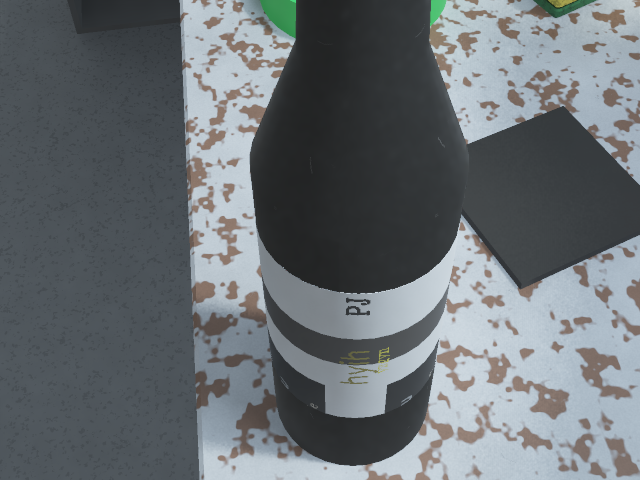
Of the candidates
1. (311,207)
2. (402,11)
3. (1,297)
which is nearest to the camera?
(402,11)

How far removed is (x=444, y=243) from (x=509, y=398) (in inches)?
5.11

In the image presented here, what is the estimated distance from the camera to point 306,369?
0.955 ft

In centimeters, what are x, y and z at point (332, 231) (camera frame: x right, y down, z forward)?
(0.3, -0.2, 23.0)

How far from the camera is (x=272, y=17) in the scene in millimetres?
493

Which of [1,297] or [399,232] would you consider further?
[1,297]

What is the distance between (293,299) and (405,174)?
0.196 ft

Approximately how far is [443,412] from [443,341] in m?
0.03

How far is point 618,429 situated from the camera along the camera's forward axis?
1.139ft

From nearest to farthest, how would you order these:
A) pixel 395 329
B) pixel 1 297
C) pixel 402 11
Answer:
pixel 402 11
pixel 395 329
pixel 1 297

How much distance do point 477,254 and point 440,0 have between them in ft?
0.53

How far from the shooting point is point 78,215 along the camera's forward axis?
1.57 metres

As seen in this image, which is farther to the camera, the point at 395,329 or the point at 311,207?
the point at 395,329

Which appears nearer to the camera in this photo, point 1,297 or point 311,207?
point 311,207

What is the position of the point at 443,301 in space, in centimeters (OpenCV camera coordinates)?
(3.8, 1.9, 28.2)

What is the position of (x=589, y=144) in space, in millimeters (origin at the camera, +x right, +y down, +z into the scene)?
(128, -45, 432)

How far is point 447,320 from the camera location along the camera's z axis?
378 mm

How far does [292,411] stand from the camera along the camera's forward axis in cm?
32.6

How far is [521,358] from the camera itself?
0.37 metres

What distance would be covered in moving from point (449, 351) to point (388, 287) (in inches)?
5.11

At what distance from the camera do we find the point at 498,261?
39.6 centimetres

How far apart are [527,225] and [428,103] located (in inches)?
7.79

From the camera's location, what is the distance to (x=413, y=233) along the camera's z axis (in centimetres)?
23.2
